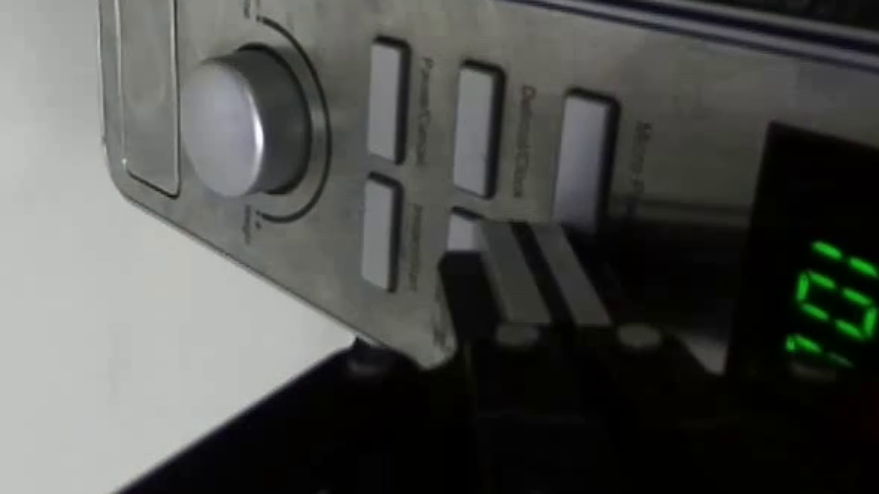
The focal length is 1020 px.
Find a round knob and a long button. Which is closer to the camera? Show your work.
Round knob: at (245, 124), depth ≈ 20.9 cm
Long button: at (582, 160), depth ≈ 16.0 cm
Depths: 16.0 < 20.9
Closer: long button
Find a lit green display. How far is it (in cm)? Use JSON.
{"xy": [848, 273], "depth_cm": 13.2}
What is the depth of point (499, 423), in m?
0.102
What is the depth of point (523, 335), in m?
0.126
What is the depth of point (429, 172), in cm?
18.6
